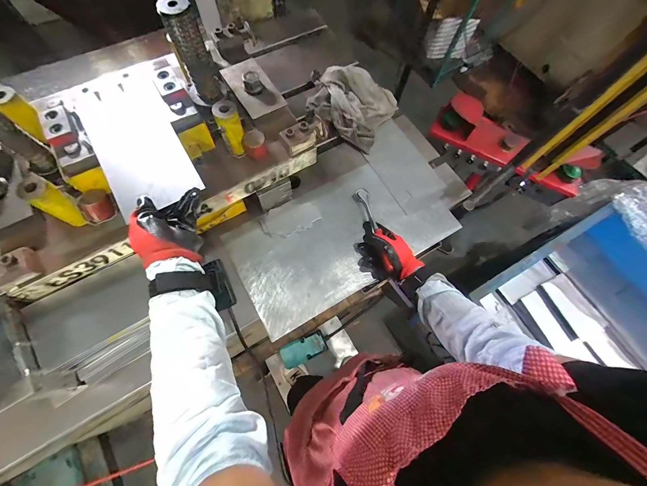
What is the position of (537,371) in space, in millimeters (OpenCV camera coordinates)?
(167, 100, 219)

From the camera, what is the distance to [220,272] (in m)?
0.393

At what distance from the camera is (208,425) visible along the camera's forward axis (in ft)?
0.900

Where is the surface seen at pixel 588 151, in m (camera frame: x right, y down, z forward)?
(0.932, -0.321, 0.991)

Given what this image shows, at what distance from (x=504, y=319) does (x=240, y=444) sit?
4.608ft

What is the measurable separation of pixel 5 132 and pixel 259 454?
55.5 centimetres

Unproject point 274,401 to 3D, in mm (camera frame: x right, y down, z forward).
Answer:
(-222, 710, 1266)

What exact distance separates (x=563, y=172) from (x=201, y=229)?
1202 millimetres

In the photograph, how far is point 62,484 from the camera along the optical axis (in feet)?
3.535

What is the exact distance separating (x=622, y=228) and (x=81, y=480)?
241.6cm

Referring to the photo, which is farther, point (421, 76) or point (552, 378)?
point (421, 76)

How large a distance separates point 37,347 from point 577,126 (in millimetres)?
935

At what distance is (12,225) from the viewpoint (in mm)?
465

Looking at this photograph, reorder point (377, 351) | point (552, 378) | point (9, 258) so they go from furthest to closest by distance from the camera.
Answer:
1. point (377, 351)
2. point (9, 258)
3. point (552, 378)

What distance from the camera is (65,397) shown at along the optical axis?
1.655 ft

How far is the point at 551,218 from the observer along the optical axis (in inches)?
50.80

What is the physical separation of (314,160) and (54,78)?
1182 mm

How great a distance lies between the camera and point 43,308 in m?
0.477

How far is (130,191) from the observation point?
42.2 cm

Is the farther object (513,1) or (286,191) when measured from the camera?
(513,1)

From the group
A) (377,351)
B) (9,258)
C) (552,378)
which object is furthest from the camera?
(377,351)

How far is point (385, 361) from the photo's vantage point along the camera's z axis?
0.565 m

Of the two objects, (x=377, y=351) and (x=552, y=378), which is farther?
(x=377, y=351)
